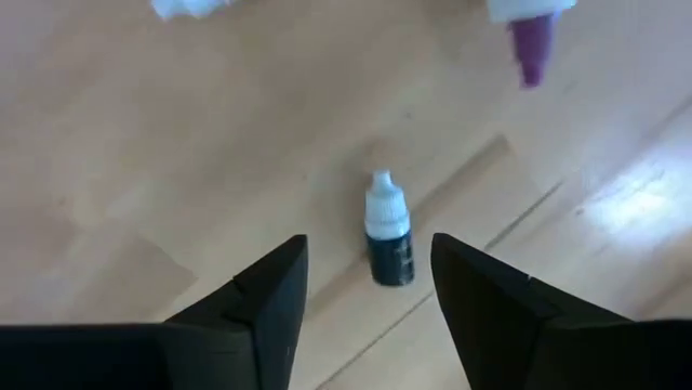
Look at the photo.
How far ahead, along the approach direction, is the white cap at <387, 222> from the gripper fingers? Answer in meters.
0.029 meters

